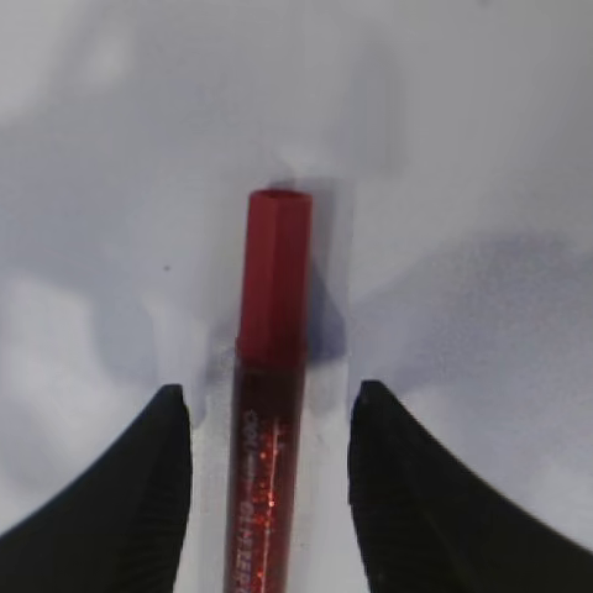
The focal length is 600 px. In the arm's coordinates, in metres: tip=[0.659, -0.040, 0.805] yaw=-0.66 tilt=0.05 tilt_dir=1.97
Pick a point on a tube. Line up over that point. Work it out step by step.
Tube: pixel (271, 409)
Going straight down, the gripper lands at: (267, 400)
Error right in the image ≈ 0.000 m
Error up in the image ≈ 0.003 m
Image right, in the arm's axes = (cos(yaw), sin(yaw)) = (cos(-0.66), sin(-0.66)) = (0.790, -0.613)
Image up, in the arm's axes = (-sin(yaw), cos(yaw)) = (0.613, 0.790)
Move = error right * image right + error up * image up = 0.000 * (0.790, -0.613) + 0.003 * (0.613, 0.790) = (0.002, 0.002) m
Goal = tip + move = (0.659, -0.040) + (0.002, 0.002) = (0.661, -0.038) m
Distance to move = sqrt(0.002^2 + 0.002^2) = 0.003 m
Already lined up (within 0.02 m)? 0.003 < 0.02, so yes
